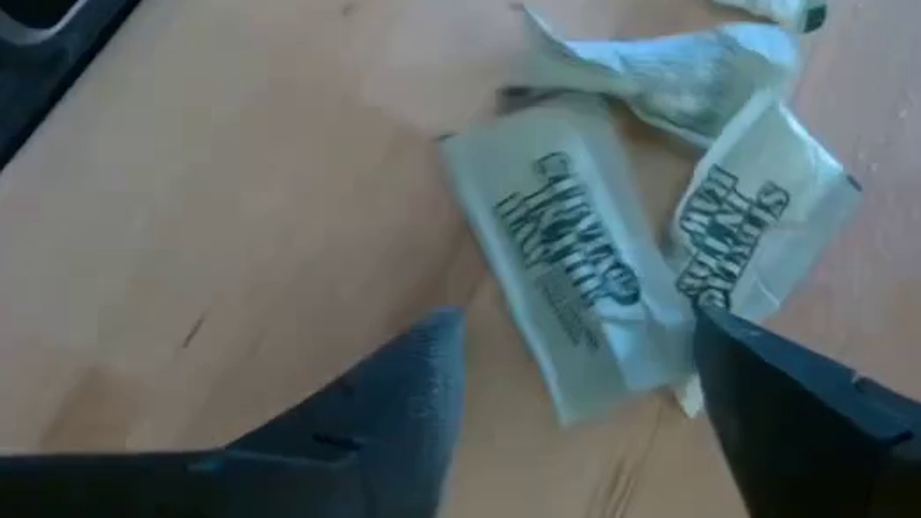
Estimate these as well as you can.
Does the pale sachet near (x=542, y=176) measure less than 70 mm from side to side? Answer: Yes
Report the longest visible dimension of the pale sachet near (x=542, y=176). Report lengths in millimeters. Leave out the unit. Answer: 61
